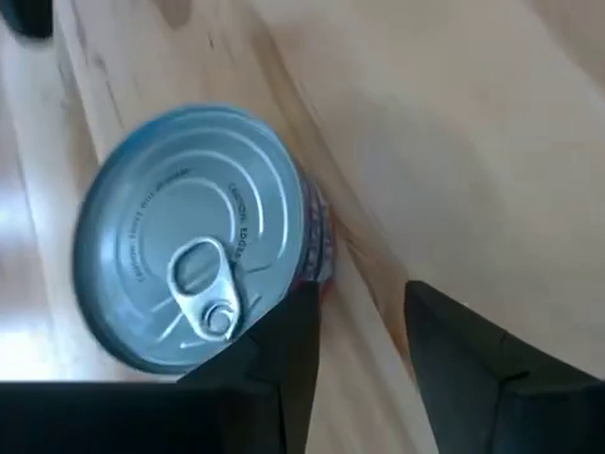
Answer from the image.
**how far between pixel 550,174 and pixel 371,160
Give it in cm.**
approx 5.8 cm

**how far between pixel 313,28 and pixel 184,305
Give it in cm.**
approx 12.0 cm

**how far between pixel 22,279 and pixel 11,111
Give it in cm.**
approx 9.4 cm

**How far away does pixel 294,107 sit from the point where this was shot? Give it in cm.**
Pixel 294,107 sits about 16.2 cm away.

